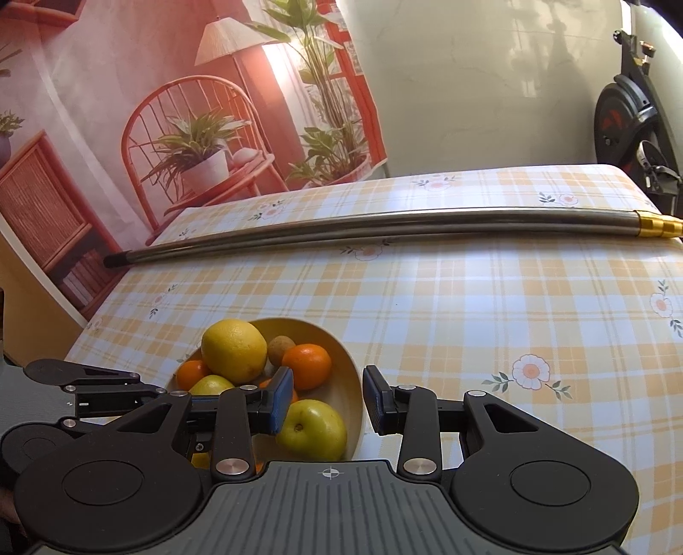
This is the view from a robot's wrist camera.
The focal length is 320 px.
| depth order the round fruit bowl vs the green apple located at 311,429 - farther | round fruit bowl |
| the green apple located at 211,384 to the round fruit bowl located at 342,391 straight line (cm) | 10 |
